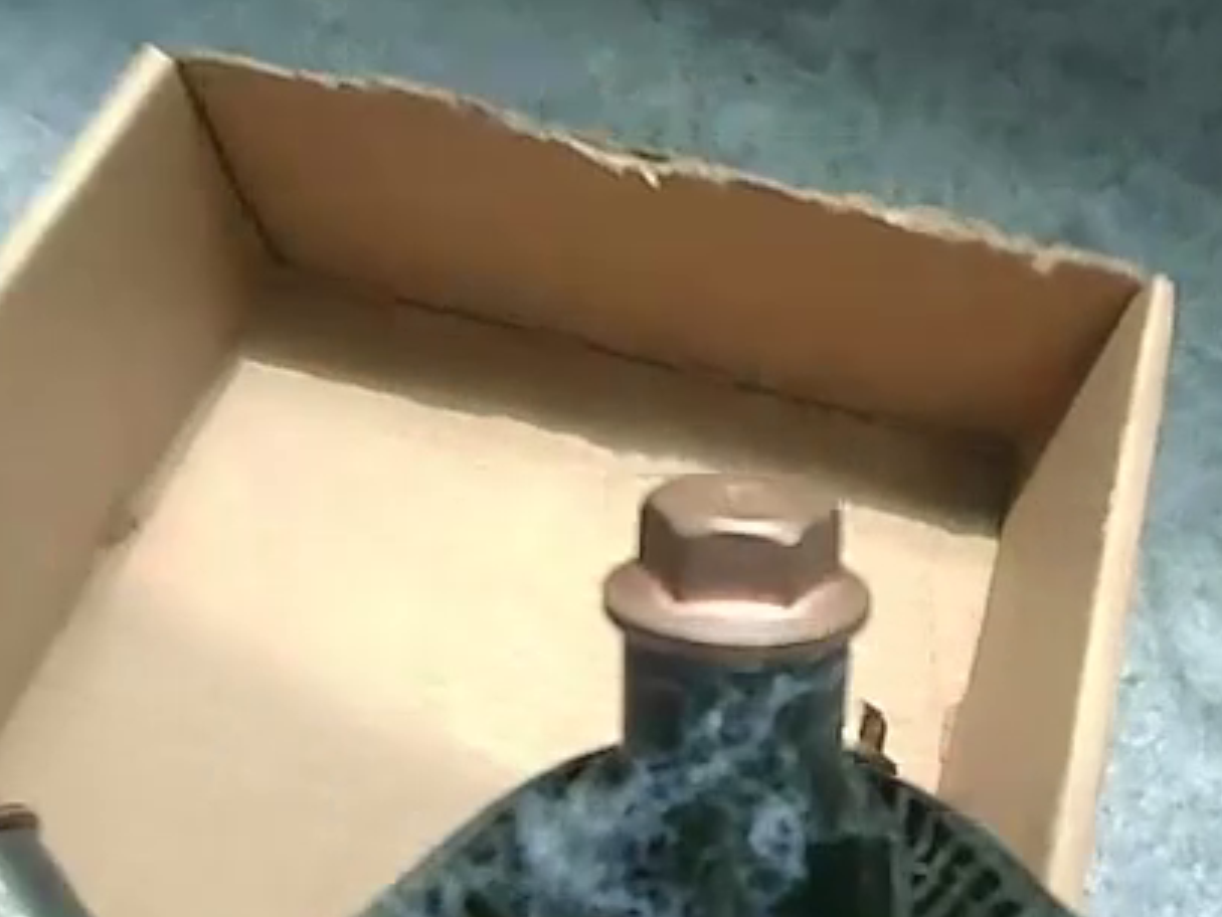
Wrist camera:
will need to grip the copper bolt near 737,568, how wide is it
approx. 1.7 cm
